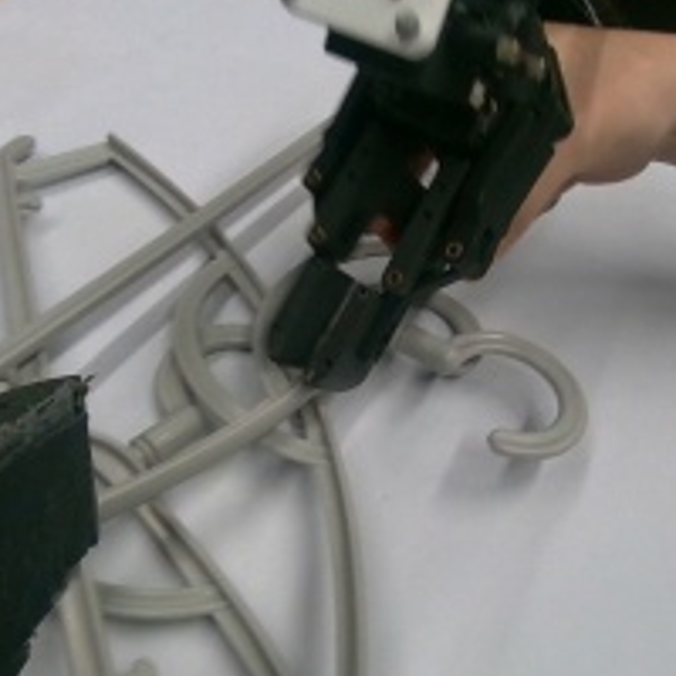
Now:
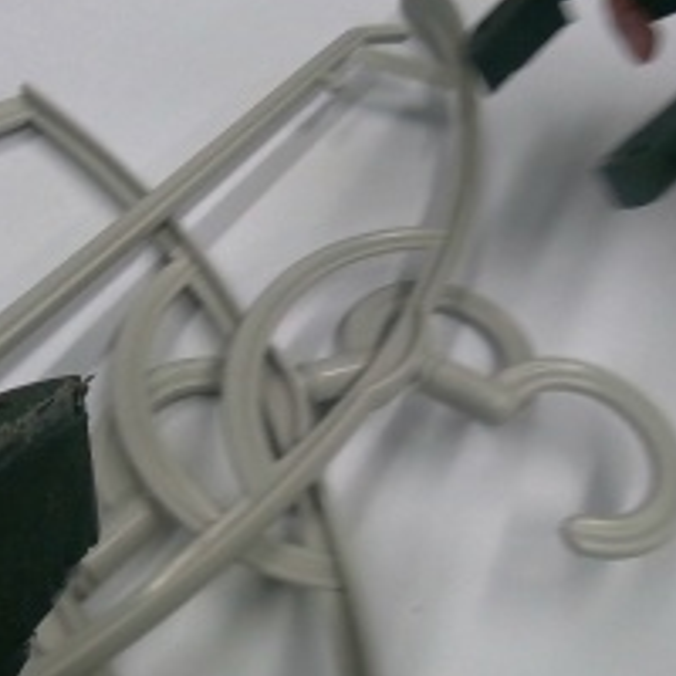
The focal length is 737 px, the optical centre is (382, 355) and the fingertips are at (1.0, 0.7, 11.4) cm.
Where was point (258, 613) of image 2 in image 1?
[275, 487]
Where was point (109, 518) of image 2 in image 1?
[171, 416]
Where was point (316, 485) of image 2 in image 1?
[314, 399]
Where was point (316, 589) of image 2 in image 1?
[315, 467]
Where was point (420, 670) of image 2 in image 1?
[388, 531]
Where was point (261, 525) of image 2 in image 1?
[273, 422]
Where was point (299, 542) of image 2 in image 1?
[303, 436]
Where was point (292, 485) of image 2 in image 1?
[300, 397]
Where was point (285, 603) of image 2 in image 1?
[294, 479]
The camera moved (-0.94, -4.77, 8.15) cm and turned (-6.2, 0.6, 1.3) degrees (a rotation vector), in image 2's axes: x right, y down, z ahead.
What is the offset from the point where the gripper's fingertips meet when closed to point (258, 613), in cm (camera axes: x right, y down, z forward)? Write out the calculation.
Same point in image 1: (275, 487)
Lens distortion: small
Corrected for the turn = (275, 487) rotated by (6.2, -0.6, -1.3) degrees = (271, 409)
Parallax in y = 409 − 613 = -204 px
Pixels from centre = 409 − 355 = 54 px
Depth = (focal length × move down − pixels from centre × move ahead) / parallax = (737 × (-4.77) − 54 × 8.15) / (-204) = (-3515.49 − 440.1) / (-204) = -3955.59 / (-204) = 19.4 cm
Right of the camera = (x − centre x) × depth / focal length = (258 − 382) × 19.4 / 737 = -3.3 cm
Down from the camera = (y − centre y) × depth / focal length = (613 − 355) × 19.4 / 737 = 6.8 cm
Offset = (right, down, depth) − fingertips = (-3.3, 6.8, 19.4) − (1.0, 0.7, 11.4) = (-4.3, 6.1, 8.0) cm
Would the fingertips close on that exact spot? no
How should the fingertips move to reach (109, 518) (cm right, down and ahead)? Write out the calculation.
Same point in image 1: (171, 416)
Lens distortion: small
Corrected for the turn = (171, 416) rotated by (6.2, -0.6, -1.3) degrees = (164, 341)
Parallax in y = 341 − 518 = -177 px
Pixels from centre = 341 − 355 = -14 px
Depth = (focal length × move down − pixels from centre × move ahead) / parallax = (737 × (-4.77) − (-14) × 8.15) / (-177) = (-3515.49 − (-114.1)) / (-177) = -3401.39 / (-177) = 19.2 cm
Right of the camera = (x − centre x) × depth / focal length = (109 − 382) × 19.2 / 737 = -7.1 cm
Down from the camera = (y − centre y) × depth / focal length = (518 − 355) × 19.2 / 737 = 4.2 cm
Offset = (right, down, depth) − fingertips = (-7.1, 4.2, 19.2) − (1.0, 0.7, 11.4) = (-8.1, 3.5, 7.8) cm
Would the fingertips close on that exact spot? no
